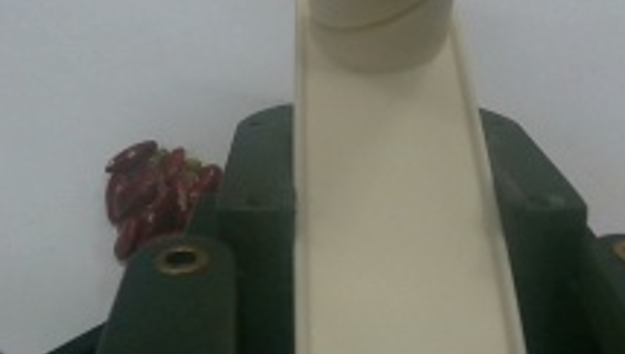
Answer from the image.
depth diff the point at column 74, row 147 - the point at column 162, row 244 (centimeters) = 12.7
distance from the point at column 404, row 159 to the point at column 445, row 171 (centimeters) = 0.6
the point at column 162, row 244–the point at column 4, row 188 distance (centimeters) = 14.1
estimated depth of the point at column 445, row 171 (centimeters) = 8.4
deeper object, the point at column 404, row 159 vs the point at column 191, row 33 = point at column 191, row 33
depth at the point at column 550, row 59 (centimeters) = 22.3
the point at column 4, row 188 z distance from camera (centimeters) = 19.5
